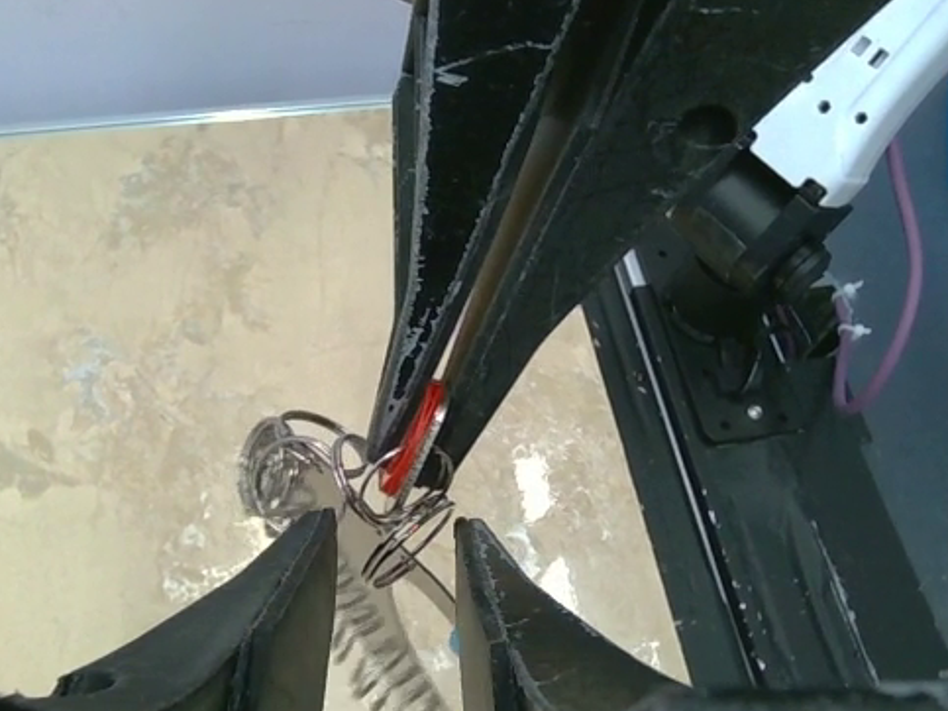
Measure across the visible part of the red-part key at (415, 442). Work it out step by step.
Physical size ≈ 2.1 cm
Edges: (389, 495), (442, 388)
Apparent size = √((442 − 389)² + (495 − 388)²) = 119 px
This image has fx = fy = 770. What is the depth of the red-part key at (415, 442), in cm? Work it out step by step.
Distance = focal length × physical size ÷ apparent size = 770 × 2.1 ÷ 119 = 13.6 cm
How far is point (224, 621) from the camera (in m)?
0.091
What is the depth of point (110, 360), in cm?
51.2
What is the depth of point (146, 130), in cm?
61.1
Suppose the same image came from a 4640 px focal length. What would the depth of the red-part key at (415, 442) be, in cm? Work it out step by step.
Distance = focal length × physical size ÷ apparent size = 4640 × 2.1 ÷ 119 = 81.9 cm
